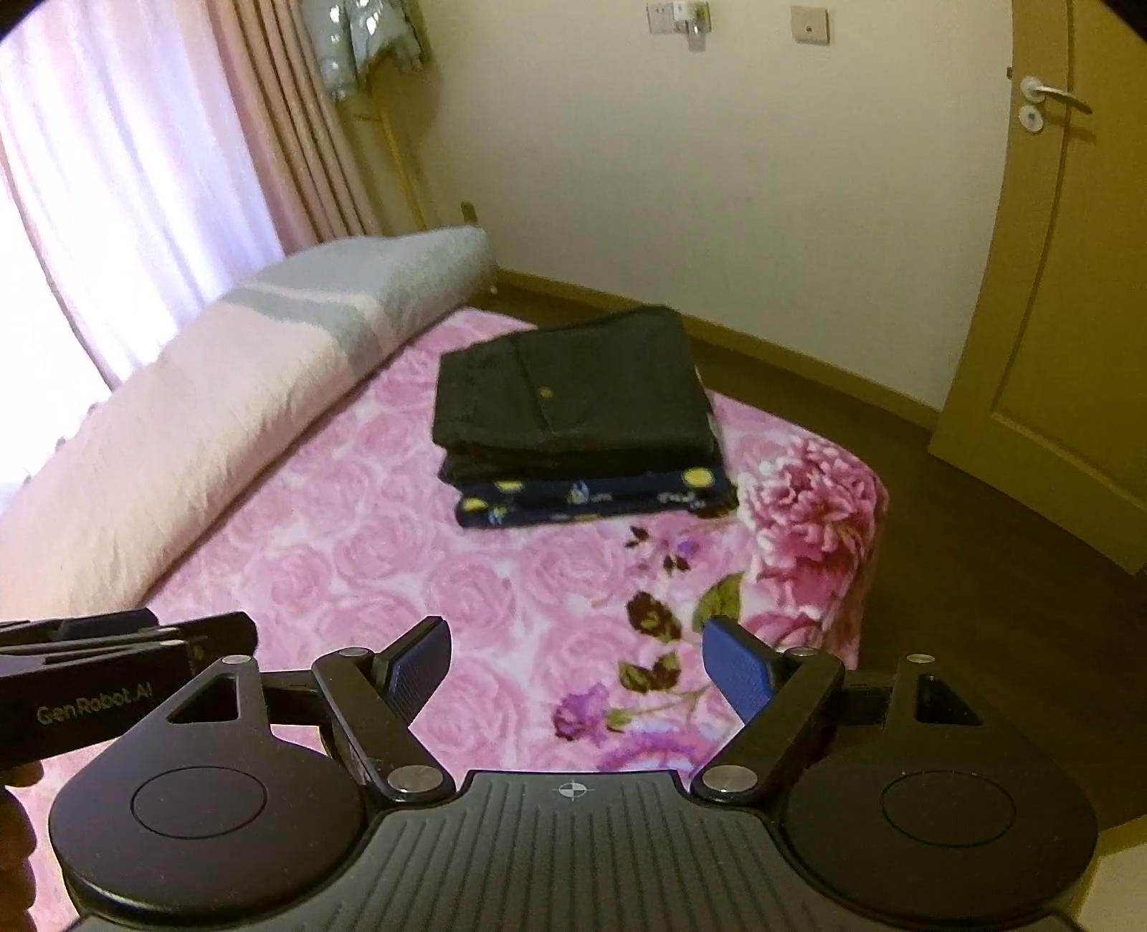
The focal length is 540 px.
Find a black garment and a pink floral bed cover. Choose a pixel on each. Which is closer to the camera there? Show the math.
Black garment: pixel (607, 396), depth ~ 57.3 cm
Pink floral bed cover: pixel (575, 626), depth ~ 51.4 cm
Comparison: 51.4 < 57.3
Closer: pink floral bed cover
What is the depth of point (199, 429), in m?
0.731
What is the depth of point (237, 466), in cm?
71.4
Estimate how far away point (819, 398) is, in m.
1.425
